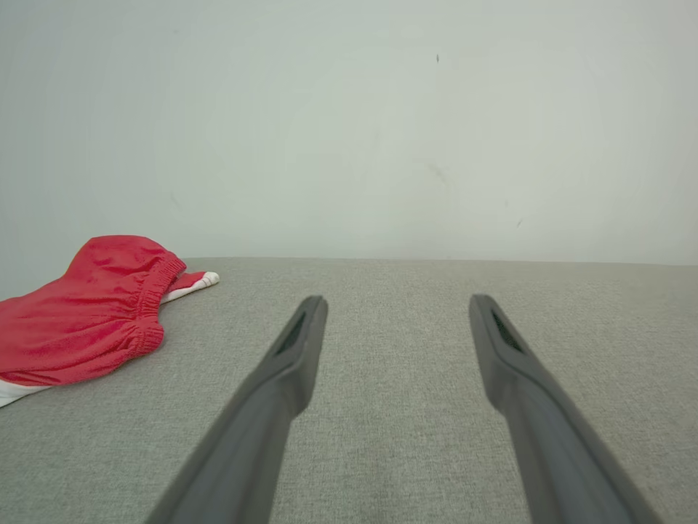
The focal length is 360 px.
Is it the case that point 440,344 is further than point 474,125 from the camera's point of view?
No

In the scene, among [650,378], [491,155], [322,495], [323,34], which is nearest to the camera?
[322,495]

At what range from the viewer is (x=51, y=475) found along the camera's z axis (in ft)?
0.67

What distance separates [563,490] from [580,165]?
2.171 ft

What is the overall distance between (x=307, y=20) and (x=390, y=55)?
121 millimetres

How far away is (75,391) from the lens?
0.860 feet

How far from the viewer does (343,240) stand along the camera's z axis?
0.63 meters

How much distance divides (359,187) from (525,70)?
1.010 ft

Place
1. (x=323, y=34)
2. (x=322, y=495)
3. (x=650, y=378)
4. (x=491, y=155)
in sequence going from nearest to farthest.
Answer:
(x=322, y=495), (x=650, y=378), (x=323, y=34), (x=491, y=155)

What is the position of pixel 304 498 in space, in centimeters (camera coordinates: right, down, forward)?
(-2.4, 12.5, 18.4)

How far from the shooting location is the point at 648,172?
1.867 feet

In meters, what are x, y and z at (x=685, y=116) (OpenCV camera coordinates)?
(0.561, -0.248, 0.530)

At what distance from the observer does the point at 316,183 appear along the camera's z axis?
0.59 metres

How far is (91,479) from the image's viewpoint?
0.662 feet

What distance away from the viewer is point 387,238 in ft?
2.07

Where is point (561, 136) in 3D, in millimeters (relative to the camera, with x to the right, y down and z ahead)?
(346, -206, 552)

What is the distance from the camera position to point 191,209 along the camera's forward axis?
2.024 ft

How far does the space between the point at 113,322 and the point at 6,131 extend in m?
0.50

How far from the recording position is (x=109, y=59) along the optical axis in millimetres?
532

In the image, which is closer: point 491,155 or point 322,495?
point 322,495

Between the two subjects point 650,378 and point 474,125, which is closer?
point 650,378

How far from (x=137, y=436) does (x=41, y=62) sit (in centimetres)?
58.5

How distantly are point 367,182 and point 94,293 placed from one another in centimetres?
39.9
